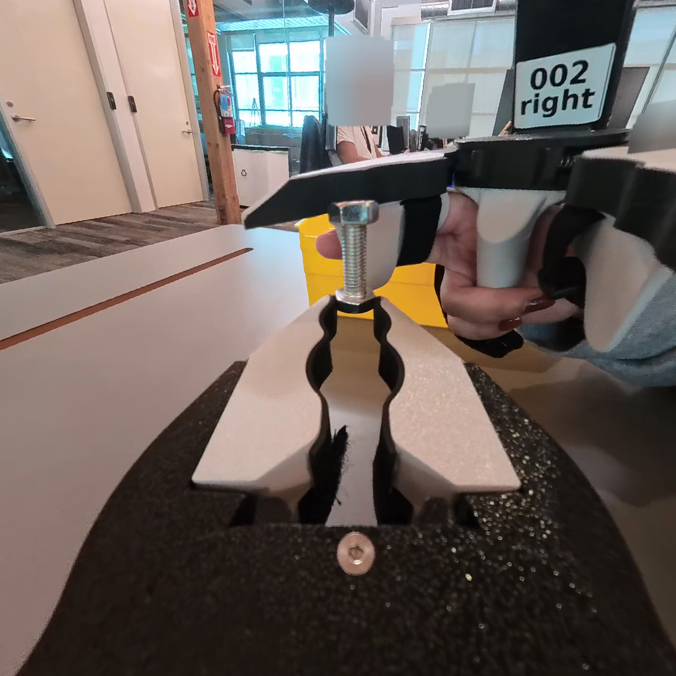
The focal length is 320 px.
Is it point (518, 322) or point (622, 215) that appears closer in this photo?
point (622, 215)

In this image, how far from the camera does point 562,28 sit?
0.428 feet

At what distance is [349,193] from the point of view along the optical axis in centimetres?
13.0

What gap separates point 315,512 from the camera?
176mm

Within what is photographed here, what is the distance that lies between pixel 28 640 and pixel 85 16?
4818mm

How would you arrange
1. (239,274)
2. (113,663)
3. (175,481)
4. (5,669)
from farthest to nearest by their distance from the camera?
1. (239,274)
2. (5,669)
3. (175,481)
4. (113,663)

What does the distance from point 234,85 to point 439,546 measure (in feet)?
21.454

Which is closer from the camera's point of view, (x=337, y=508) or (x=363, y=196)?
(x=363, y=196)

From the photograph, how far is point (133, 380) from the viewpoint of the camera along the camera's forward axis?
0.882ft

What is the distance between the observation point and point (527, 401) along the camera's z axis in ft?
0.832

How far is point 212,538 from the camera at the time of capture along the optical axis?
5.3 cm

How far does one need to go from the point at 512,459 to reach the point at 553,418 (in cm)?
21.7

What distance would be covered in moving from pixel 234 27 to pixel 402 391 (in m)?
6.679

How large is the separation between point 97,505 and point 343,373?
179mm

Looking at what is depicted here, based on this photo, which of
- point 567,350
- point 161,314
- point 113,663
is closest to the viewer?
point 113,663

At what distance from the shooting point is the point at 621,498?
0.183 m

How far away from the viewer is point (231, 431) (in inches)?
2.95

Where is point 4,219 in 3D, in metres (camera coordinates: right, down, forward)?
(-2.981, -1.066, 2.985)

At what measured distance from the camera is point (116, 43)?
3.345m

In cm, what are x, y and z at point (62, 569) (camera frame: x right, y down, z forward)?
(-12.5, 10.6, 15.4)

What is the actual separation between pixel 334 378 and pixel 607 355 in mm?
197

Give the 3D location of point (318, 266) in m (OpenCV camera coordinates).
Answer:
(-0.020, -0.076, 0.338)

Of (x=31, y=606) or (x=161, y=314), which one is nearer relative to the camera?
(x=31, y=606)
